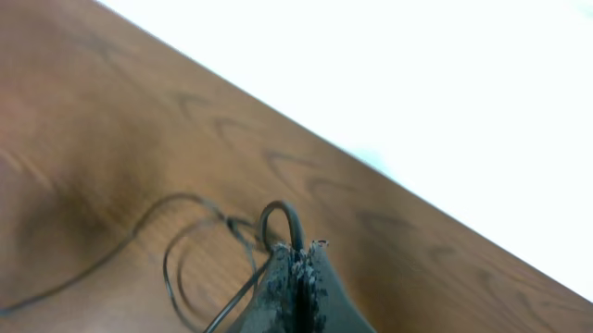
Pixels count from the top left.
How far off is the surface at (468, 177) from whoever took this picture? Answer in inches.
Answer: 19.2 inches
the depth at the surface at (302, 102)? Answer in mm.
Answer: 554 millimeters
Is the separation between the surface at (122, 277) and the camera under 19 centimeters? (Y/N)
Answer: N
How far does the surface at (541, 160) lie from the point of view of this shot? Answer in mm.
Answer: 409 millimeters
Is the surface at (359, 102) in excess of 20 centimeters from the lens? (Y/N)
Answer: Y
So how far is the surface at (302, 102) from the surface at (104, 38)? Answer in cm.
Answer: 41.5 centimeters
